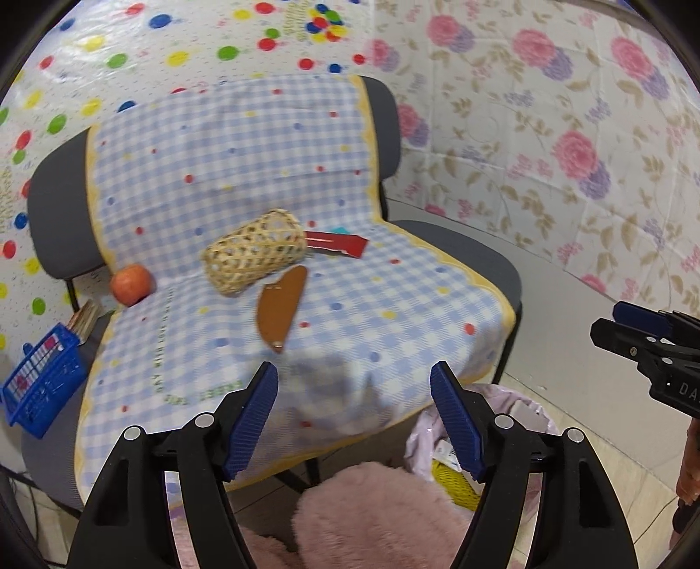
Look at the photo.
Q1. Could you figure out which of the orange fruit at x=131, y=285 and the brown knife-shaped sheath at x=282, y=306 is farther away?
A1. The orange fruit.

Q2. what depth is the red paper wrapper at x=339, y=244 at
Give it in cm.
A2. 44.9 cm.

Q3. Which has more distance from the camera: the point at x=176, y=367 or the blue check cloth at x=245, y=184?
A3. The blue check cloth at x=245, y=184.

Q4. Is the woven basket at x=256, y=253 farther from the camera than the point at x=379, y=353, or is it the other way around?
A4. The woven basket at x=256, y=253.

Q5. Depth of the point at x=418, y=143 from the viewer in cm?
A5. 68.3 cm.

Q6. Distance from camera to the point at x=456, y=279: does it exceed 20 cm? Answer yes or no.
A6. Yes.

